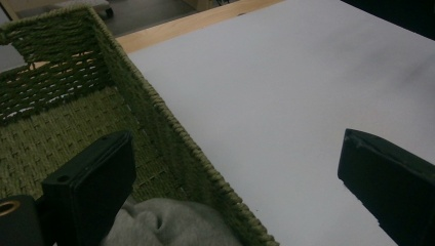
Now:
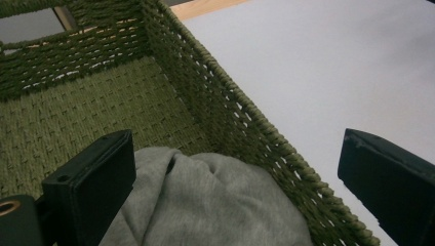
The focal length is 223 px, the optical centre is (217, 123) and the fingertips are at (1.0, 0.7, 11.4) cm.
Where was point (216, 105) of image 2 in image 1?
[171, 144]
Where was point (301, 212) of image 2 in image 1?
out of view
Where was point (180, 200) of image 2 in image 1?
out of view
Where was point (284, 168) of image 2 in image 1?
[233, 217]
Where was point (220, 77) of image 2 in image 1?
[167, 119]
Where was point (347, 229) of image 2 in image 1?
out of view
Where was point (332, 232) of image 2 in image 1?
out of view
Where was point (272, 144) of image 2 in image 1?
[218, 191]
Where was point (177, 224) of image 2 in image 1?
out of view
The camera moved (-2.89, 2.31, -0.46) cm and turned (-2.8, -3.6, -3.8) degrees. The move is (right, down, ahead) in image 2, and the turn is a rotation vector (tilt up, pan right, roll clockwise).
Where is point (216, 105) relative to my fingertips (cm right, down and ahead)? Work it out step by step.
Match in image 1: (171, 144)
Lens distortion: small
With the camera's turn undone = (171, 144) rotated by (2.8, 3.6, 3.8) degrees = (185, 130)
Parallax in x = 185 - 216 = -31 px
Pixels from centre = 185 - 217 = -32 px
Depth = (focal length * move right - pixels from centre * move ahead) / parallax = (223 * (-2.89) - (-32) * (-0.46)) / (-31) = (-644.47 - 14.72) / (-31) = -659.19 / (-31) = 21.3 cm
Right of the camera = (x - centre x) * depth / focal length = (216 - 217) * 21.3 / 223 = -0.1 cm
Down from the camera = (y - centre y) * depth / focal length = (105 - 123) * 21.3 / 223 = -1.7 cm
From the fingertips = (right, down, depth) - fingertips = (-0.1, -1.7, 21.3) - (1.0, 0.7, 11.4) = (-1.1, -2.4, 9.9) cm
Between the fingers? no
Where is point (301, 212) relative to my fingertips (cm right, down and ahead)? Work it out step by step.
Match in image 1: out of view, so can't triangulate
Estimated depth ≈ 15.0 cm
Right of the camera = (x - centre x) * depth / focal length = (301 - 217) * 15.0 / 223 = 5.7 cm
Down from the camera = (y - centre y) * depth / focal length = (212 - 123) * 15.0 / 223 = 6.0 cm
From the fingertips = (right, down, depth) - fingertips = (5.7, 6.0, 15.0) - (1.0, 0.7, 11.4) = (4.7, 5.3, 3.6) cm
Between the fingers? no
